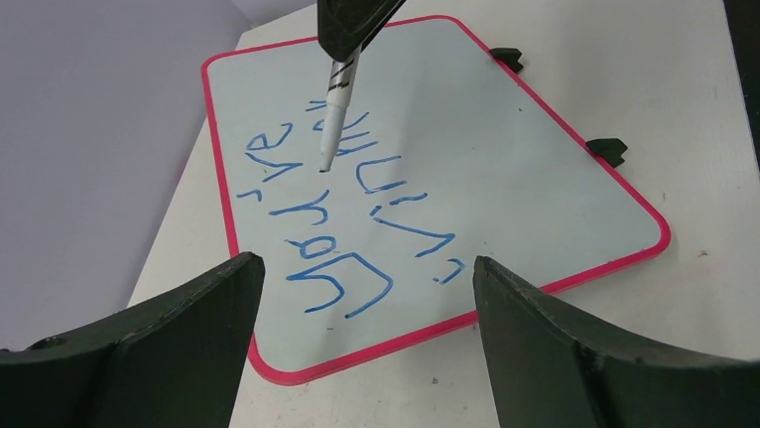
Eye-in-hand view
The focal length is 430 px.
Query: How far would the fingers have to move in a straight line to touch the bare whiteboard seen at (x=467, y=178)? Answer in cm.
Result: The gap between the jaw tips and the bare whiteboard seen at (x=467, y=178) is about 18.4 centimeters.
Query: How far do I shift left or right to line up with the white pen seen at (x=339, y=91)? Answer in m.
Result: Laterally, the white pen seen at (x=339, y=91) lies away from the gripper tips by 0.012 meters to the left.
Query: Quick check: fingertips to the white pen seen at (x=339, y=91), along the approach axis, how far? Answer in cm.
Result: The fingertips would draw level with the white pen seen at (x=339, y=91) after a forward move of 6.8 centimeters.
